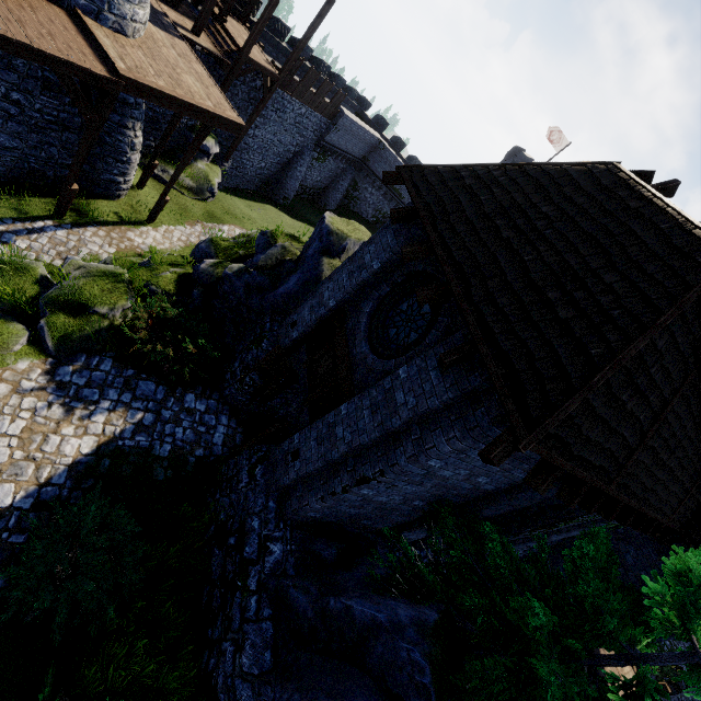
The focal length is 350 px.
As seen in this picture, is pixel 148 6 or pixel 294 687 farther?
pixel 148 6

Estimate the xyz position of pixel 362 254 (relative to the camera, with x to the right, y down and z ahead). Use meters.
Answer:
(0.28, -2.36, 8.65)

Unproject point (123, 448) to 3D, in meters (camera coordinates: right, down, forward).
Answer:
(-5.17, 2.23, 7.98)

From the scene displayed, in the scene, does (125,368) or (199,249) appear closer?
(125,368)

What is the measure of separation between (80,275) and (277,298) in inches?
204

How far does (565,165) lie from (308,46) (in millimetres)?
27022

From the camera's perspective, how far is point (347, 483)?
629 centimetres

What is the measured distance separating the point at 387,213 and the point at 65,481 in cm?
4025

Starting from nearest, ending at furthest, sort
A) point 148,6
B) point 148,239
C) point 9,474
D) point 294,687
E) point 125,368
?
point 294,687 < point 9,474 < point 125,368 < point 148,6 < point 148,239

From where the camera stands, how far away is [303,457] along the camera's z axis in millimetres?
7152

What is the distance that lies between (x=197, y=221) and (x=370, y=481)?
18.0 m

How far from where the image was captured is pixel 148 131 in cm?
1702

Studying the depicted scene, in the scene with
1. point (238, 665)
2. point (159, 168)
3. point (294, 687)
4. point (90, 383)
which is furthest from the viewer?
point (159, 168)

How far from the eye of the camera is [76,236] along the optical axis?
1268 centimetres

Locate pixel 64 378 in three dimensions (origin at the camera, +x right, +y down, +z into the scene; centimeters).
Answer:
(-661, 64, 809)

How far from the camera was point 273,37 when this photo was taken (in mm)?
22859

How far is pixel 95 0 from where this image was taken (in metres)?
10.0

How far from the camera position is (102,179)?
14.0 meters

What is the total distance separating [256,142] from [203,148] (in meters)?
6.79

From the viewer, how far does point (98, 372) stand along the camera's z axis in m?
8.56

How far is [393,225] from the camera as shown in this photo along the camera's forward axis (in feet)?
26.7

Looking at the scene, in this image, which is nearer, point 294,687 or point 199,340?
point 294,687

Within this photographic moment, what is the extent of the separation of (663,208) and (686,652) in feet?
21.7
